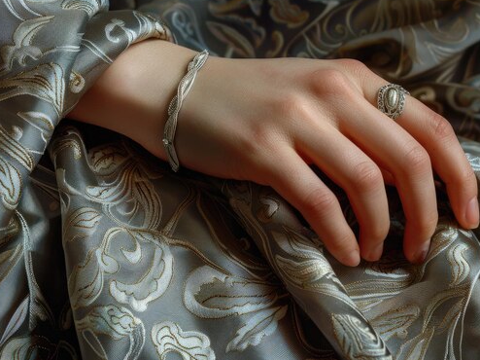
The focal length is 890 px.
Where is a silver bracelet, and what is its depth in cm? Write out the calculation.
Position in the image: (178, 105)
Edge pixels: (170, 165), (204, 50)
Span in the image = √((204 - 170)² + (165 - 50)²) = 120 px
Physical span ≈ 5.6 cm
Depth = focal length × physical span / span in the image = 890 × 5.6 / 120 = 41.5 cm
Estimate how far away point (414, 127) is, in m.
0.407
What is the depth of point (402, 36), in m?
0.485
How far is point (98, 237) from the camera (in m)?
0.390
